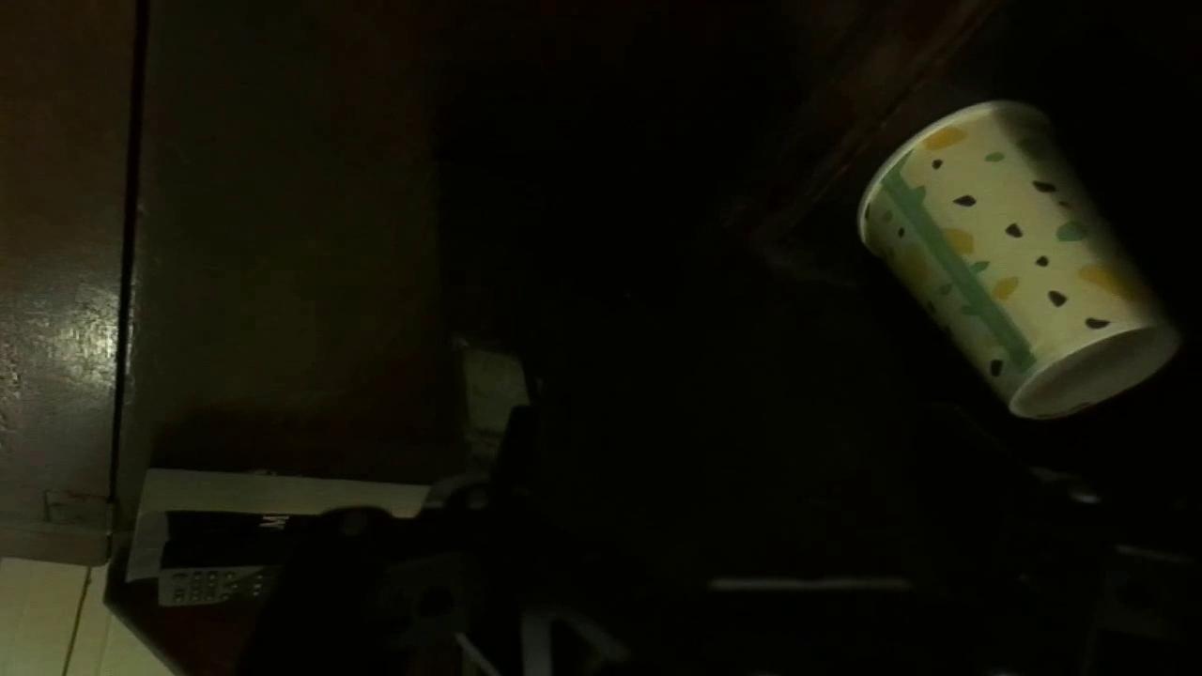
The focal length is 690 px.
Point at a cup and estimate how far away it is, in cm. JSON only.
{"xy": [1014, 258], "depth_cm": 26.5}
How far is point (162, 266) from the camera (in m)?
0.281
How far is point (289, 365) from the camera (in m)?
0.348
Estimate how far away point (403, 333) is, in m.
0.348
